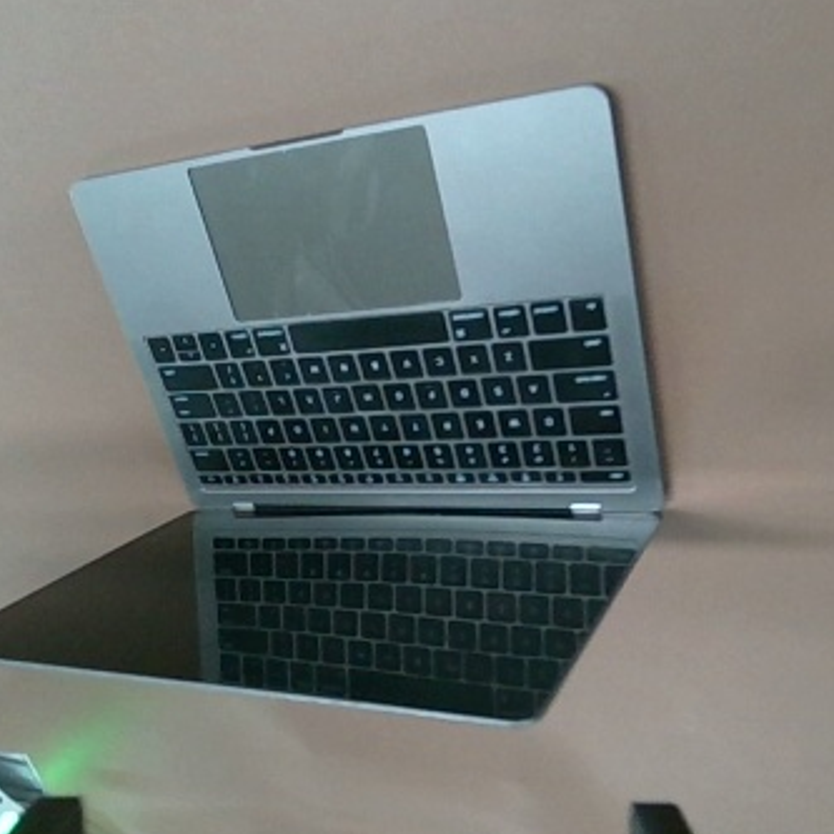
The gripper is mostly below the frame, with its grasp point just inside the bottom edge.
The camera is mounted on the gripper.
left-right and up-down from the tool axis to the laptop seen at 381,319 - 10 mm to the left, then 100 mm up.
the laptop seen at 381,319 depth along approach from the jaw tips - 348 mm.
